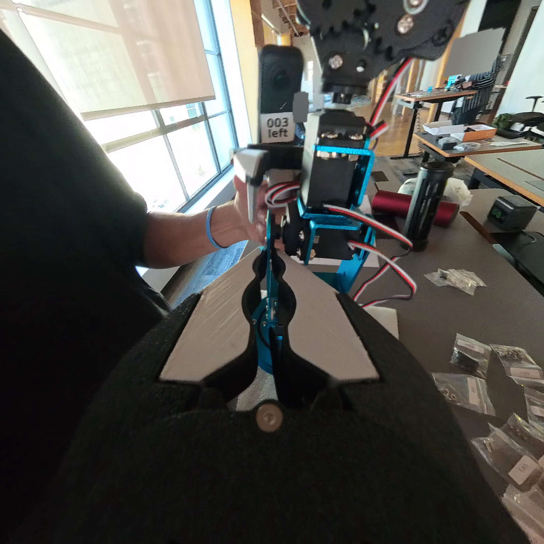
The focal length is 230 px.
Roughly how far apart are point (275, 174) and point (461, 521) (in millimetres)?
224

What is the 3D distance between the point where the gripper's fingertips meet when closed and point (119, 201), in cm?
28.8

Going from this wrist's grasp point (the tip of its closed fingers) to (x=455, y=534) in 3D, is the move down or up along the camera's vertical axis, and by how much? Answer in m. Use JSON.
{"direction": "down", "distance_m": 0.058}

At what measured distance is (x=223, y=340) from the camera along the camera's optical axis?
0.075 meters

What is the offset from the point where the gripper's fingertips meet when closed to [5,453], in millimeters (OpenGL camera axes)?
(-214, -162, -32)

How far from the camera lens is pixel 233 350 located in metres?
0.071

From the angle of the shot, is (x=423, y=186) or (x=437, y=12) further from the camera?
(x=423, y=186)

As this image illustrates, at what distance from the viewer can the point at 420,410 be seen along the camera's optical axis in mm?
56

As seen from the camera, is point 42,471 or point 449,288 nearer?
point 42,471

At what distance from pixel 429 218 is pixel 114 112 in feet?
7.463

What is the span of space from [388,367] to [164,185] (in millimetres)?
3078

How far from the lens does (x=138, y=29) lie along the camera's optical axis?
1.965m

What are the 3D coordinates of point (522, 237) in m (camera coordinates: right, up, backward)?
(0.572, 0.080, -0.521)

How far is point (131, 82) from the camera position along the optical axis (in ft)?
6.232

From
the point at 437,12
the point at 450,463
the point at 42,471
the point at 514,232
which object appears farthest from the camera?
the point at 514,232

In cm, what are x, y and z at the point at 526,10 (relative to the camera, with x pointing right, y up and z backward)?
(495.1, 507.2, -443.4)

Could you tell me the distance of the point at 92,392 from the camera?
0.845 feet

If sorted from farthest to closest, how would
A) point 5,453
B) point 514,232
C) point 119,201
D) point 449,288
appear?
point 514,232 → point 449,288 → point 119,201 → point 5,453

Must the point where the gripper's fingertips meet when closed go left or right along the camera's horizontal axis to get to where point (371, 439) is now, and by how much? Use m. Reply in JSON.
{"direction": "right", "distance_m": 0.022}

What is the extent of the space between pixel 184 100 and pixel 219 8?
235.9cm

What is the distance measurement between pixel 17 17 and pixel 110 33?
0.649m

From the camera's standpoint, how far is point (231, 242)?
0.351 meters

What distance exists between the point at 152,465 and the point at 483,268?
61.0 cm

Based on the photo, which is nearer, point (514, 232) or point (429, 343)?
point (429, 343)

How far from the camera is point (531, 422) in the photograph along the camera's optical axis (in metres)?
0.260

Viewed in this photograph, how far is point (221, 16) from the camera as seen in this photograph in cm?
357.7

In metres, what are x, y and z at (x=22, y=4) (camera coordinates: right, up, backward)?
(-1.403, 1.506, -1.284)
